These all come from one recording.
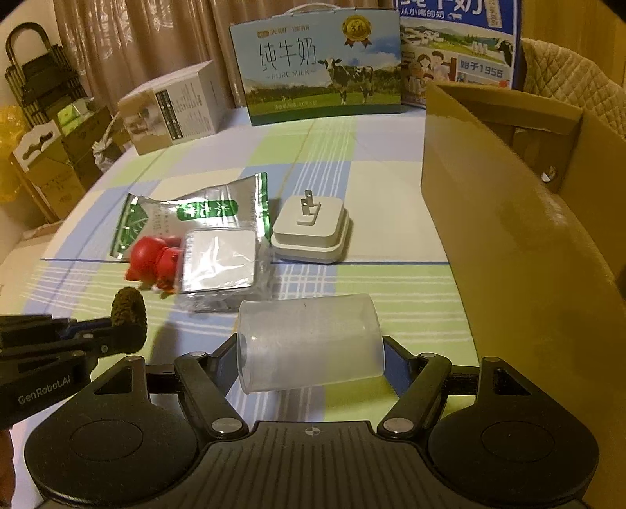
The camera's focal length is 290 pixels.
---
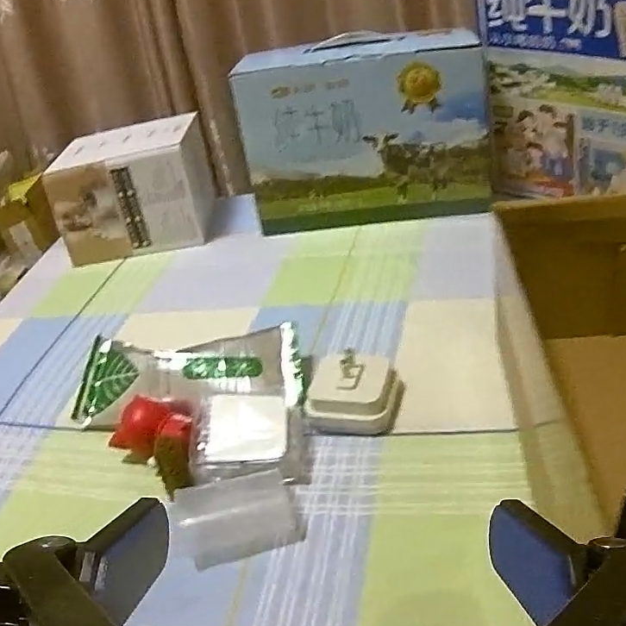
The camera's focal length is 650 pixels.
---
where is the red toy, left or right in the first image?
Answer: Left
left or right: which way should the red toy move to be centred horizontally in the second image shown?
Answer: Right
